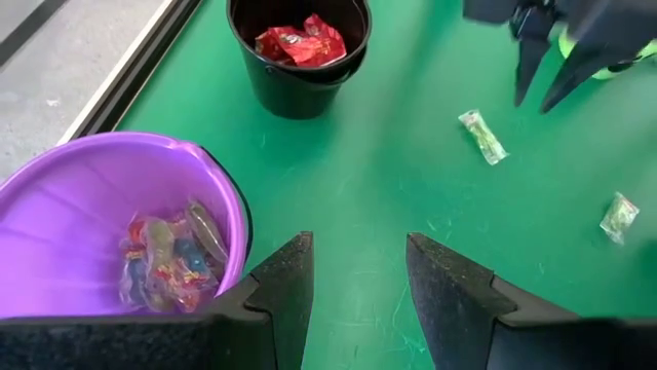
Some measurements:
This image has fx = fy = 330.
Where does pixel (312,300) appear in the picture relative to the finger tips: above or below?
below
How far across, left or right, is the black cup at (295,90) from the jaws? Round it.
5 cm left
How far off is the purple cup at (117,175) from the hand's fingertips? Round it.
24 cm
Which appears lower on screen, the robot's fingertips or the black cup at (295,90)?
the robot's fingertips
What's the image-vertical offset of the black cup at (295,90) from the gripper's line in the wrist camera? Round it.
3 cm up
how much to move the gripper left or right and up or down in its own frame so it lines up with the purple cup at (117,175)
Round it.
18 cm left; 3 cm down
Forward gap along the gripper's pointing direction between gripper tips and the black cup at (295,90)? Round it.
26 cm
